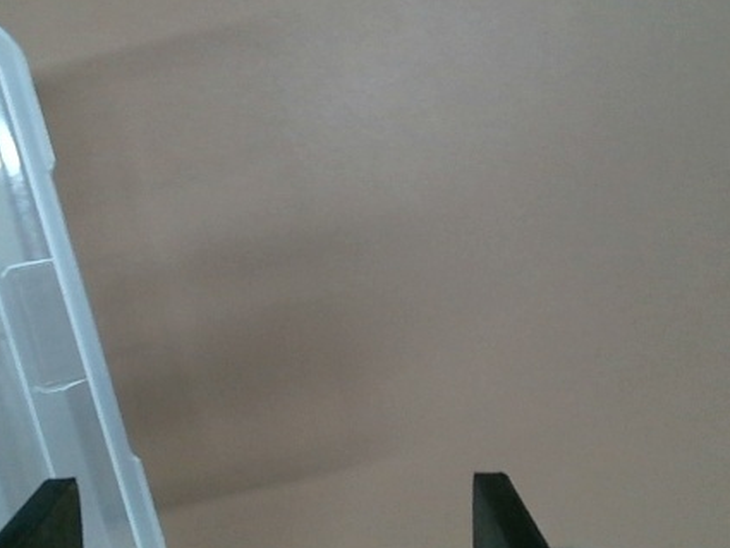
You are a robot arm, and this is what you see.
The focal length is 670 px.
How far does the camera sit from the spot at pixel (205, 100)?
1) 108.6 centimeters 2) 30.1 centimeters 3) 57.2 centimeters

3)

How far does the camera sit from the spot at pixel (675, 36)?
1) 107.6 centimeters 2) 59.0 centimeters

2)

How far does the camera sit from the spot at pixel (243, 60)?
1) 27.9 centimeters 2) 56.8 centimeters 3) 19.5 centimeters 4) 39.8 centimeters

2)

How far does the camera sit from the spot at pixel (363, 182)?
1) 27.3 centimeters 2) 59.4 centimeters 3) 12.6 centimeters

2)

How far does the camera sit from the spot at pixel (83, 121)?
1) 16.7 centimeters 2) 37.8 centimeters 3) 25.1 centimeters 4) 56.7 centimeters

4)

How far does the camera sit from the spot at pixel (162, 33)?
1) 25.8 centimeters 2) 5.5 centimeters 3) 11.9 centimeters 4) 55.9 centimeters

4)

